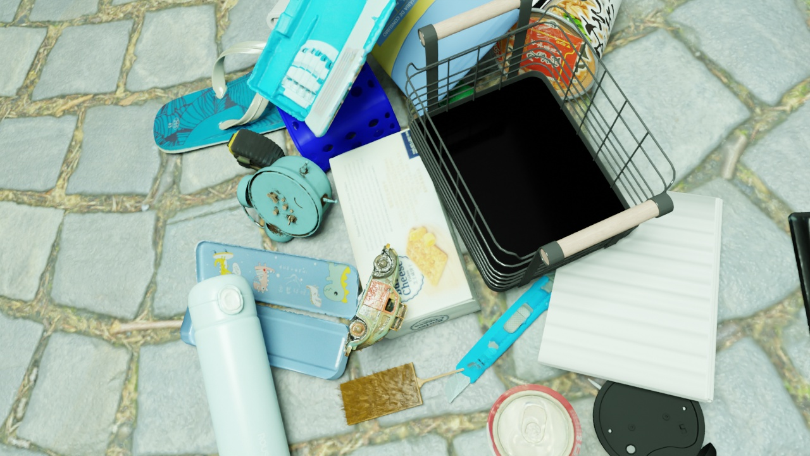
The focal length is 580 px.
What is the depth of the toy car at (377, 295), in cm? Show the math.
Edge pixels: (387, 244), (346, 356)
True size ≈ 11.2 cm
Size in the image = √((387 − 346)² + (356 − 244)²) = 119 px
Distance = focal length × true size ÷ size in the image = 580 × 11.2 ÷ 119 = 54.6 cm
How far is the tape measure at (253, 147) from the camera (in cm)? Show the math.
Edge pixels: (240, 129), (268, 166)
True size ≈ 5.6 cm
Size in the image = √((268 − 240)² + (166 − 129)²) = 46 px
Distance = focal length × true size ÷ size in the image = 580 × 5.6 ÷ 46 = 70.6 cm
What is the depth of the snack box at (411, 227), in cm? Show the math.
Edge pixels: (368, 143), (435, 325)
True size ≈ 20.7 cm
Size in the image = √((435 − 368)² + (325 − 143)²) = 194 px
Distance = focal length × true size ÷ size in the image = 580 × 20.7 ÷ 194 = 61.9 cm
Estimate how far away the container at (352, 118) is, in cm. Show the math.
Edge pixels: (294, 144), (387, 95)
True size ≈ 12.2 cm
Size in the image = √((387 − 294)² + (144 − 95)²) = 105 px
Distance = focal length × true size ÷ size in the image = 580 × 12.2 ÷ 105 = 67.4 cm
